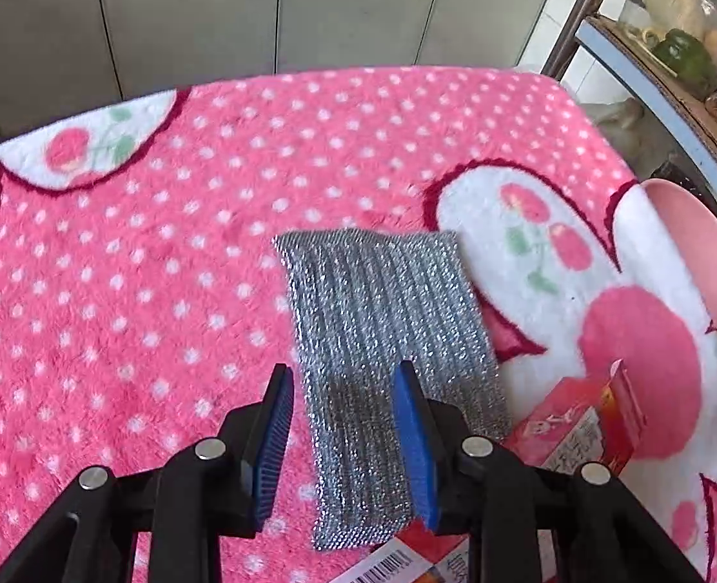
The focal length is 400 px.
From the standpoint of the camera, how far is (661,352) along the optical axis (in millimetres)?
186

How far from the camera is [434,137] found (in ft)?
0.740

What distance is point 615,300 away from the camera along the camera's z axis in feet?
0.648

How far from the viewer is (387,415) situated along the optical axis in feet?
0.470

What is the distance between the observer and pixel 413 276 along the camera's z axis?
0.173 meters

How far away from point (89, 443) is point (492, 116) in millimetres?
294

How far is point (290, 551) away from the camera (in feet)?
0.391

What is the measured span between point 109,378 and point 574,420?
0.180m

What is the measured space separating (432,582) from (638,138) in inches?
30.30

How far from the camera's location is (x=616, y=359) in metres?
0.180

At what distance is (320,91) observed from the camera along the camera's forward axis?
0.216 metres

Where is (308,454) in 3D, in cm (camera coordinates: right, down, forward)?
(-1.8, 6.0, 13.7)

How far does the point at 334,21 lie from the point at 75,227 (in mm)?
896

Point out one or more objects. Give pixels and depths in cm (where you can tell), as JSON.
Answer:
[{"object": "metal shelf", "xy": [708, 156]}, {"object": "red carton", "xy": [581, 429], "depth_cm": 12.4}, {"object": "pink dotted cloth", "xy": [90, 288], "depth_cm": 14.8}, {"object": "pink bin", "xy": [703, 276]}]

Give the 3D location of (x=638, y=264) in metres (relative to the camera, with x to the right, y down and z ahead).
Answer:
(0.185, -0.016, 0.215)

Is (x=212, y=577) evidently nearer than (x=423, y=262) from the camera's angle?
Yes

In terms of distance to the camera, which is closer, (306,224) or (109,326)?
(109,326)

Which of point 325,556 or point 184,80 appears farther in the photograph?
point 184,80
